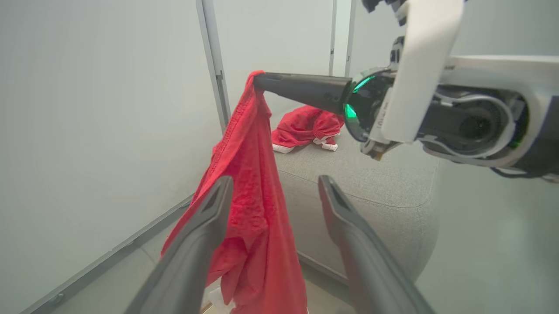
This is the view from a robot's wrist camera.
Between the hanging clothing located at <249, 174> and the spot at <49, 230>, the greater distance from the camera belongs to the spot at <49, 230>.
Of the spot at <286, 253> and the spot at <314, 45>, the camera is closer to the spot at <286, 253>.
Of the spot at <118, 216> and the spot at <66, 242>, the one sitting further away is the spot at <118, 216>.
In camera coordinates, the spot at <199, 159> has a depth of 85.7 centimetres.
